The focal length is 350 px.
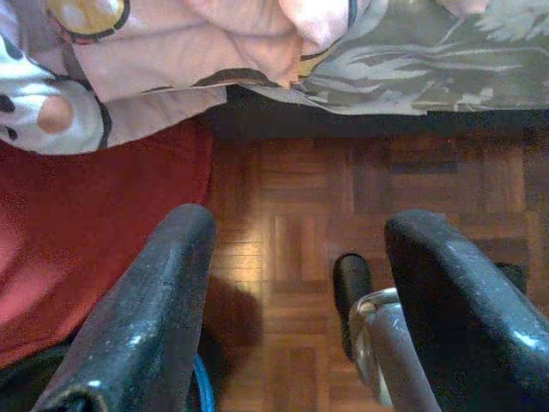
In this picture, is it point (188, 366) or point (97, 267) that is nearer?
point (188, 366)

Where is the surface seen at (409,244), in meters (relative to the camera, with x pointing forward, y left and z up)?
(0.087, -0.035, -0.010)

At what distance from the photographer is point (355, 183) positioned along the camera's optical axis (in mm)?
667

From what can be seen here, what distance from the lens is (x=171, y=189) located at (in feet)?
1.78

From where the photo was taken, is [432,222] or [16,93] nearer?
[432,222]

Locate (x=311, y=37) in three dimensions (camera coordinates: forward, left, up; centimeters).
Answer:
(24.3, -2.8, 12.0)

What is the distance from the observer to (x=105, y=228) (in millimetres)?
426

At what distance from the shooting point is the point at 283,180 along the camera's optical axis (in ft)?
2.25

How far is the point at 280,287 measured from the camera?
675mm

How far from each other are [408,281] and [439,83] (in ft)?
1.23

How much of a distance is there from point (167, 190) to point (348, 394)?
1.651ft

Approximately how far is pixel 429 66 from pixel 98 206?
401mm

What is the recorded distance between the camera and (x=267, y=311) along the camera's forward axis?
677 mm

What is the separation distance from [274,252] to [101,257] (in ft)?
1.09

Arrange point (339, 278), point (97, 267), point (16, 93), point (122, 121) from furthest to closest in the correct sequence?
point (339, 278) > point (97, 267) > point (122, 121) > point (16, 93)

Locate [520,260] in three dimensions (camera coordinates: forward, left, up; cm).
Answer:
(63.7, -46.7, -10.1)

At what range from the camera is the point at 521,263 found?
2.086ft

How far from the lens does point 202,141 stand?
589 mm

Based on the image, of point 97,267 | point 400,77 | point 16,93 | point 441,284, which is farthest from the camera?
point 97,267

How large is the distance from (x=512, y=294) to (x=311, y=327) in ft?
2.10

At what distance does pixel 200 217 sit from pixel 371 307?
0.33 m

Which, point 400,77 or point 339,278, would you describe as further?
point 339,278

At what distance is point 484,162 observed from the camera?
2.134ft
